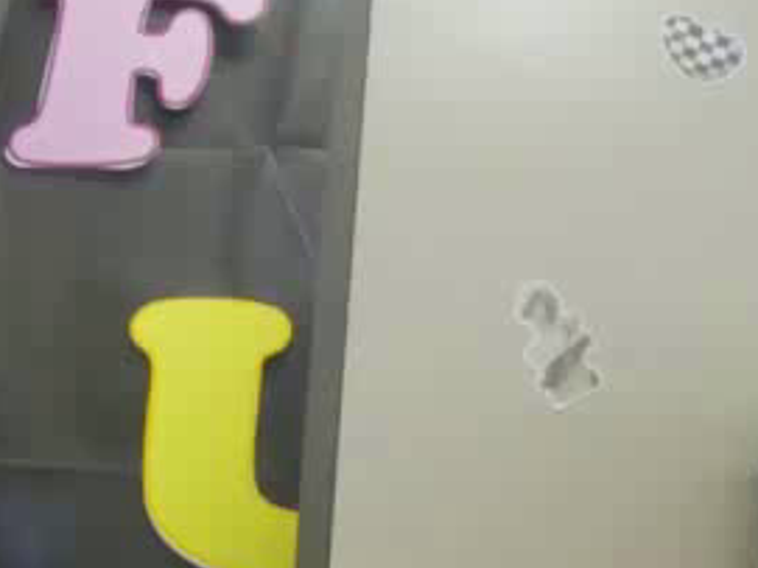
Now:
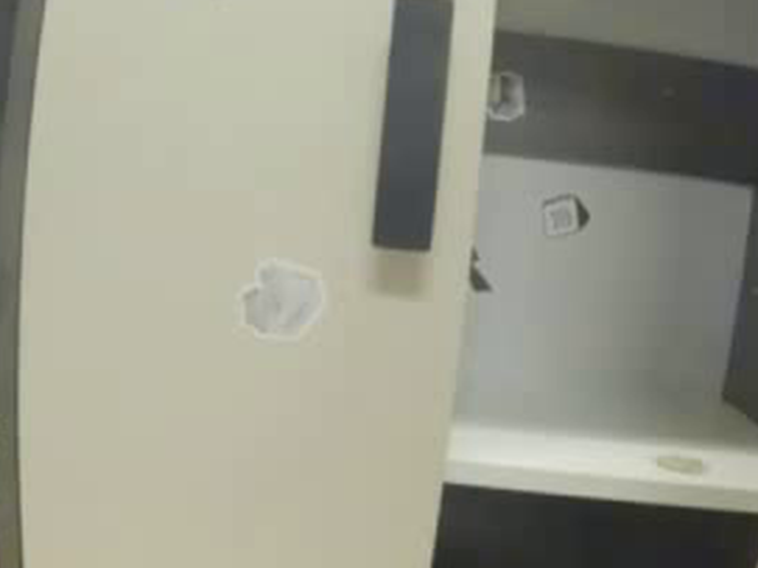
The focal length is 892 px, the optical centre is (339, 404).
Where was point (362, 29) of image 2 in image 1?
[719, 463]
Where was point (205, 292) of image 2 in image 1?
out of view
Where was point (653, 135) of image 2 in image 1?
out of view
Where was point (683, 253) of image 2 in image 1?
out of view
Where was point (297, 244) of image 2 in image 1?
out of view
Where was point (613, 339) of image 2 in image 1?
out of view
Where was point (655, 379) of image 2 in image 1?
out of view
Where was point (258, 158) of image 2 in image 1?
out of view
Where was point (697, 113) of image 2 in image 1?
out of view
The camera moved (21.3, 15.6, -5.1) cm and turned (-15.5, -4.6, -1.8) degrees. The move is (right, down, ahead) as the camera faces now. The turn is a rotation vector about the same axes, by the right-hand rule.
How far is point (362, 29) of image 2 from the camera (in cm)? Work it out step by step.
In image 1: (719, 463)
Lens distortion: too large to triangulate
Depth by eye ≈ 45.5 cm
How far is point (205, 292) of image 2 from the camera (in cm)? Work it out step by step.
In image 1: out of view, so can't triangulate
Depth by eye ≈ 50.2 cm
